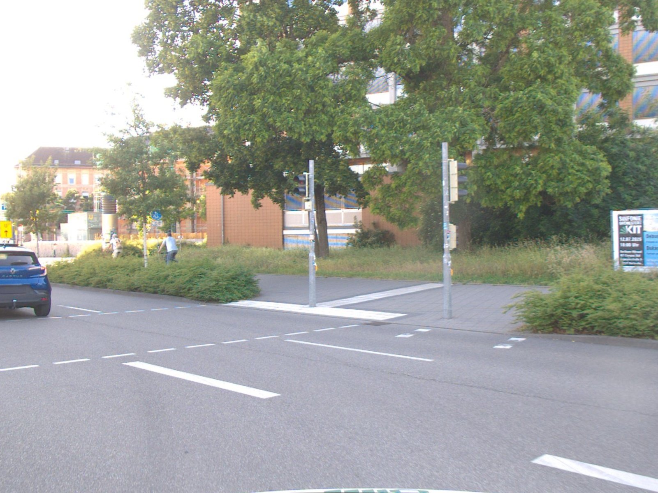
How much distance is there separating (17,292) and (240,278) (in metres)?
6.52

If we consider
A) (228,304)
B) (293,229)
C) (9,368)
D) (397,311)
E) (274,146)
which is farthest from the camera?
(293,229)

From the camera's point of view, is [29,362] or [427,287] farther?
[427,287]

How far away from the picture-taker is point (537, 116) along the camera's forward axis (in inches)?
845

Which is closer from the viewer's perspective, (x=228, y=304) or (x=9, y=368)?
(x=9, y=368)

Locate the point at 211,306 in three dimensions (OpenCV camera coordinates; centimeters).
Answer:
(-316, 153, 1795)

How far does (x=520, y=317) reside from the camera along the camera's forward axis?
37.7 feet

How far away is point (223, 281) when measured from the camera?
18.6 meters

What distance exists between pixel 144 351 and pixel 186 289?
936 centimetres

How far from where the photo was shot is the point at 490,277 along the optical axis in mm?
20238

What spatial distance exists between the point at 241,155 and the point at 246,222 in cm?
1852

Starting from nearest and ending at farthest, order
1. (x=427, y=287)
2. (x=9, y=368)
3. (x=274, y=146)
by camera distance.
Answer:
1. (x=9, y=368)
2. (x=427, y=287)
3. (x=274, y=146)

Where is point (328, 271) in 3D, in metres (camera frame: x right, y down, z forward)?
(0.00, 0.90, 24.90)

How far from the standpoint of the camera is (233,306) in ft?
57.4

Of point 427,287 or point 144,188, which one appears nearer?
point 427,287

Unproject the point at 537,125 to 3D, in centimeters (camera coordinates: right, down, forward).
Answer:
(677, -375, 2139)

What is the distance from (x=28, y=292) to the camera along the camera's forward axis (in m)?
14.3

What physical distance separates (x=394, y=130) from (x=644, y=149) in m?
11.8

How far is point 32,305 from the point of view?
1429 centimetres

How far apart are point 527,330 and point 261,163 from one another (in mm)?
16234

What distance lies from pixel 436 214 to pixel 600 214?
31.6ft

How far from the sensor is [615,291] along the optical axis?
1077cm

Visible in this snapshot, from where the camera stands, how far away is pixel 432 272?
22.1 m
